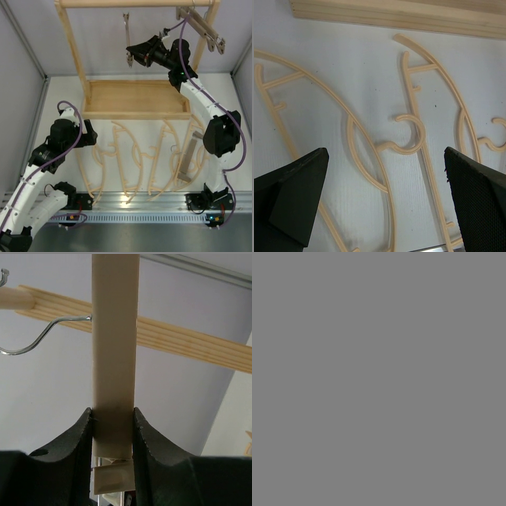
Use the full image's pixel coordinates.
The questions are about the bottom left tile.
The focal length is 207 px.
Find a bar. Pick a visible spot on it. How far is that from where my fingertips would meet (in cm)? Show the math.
Where the fingertips would meet: pixel (114, 409), depth ≈ 14.9 cm
Bar: pixel (115, 333), depth ≈ 12.3 cm
Ahead = object depth - fingertip depth = 12.3 - 14.9 = -2.6 cm
Right of the fingertips ≈ 0.1 cm
Down from the fingertips ≈ -4.9 cm
Total distance = sqrt(ahead^2 + right^2 + down^2) = sqrt((-2.6)^2 + 0.1^2 + (-4.9)^2) = 5.5 cm
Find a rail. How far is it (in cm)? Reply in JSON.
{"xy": [203, 343], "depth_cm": 35.3}
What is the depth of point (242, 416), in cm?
57.1
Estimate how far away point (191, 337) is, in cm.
34.9
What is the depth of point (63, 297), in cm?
32.3
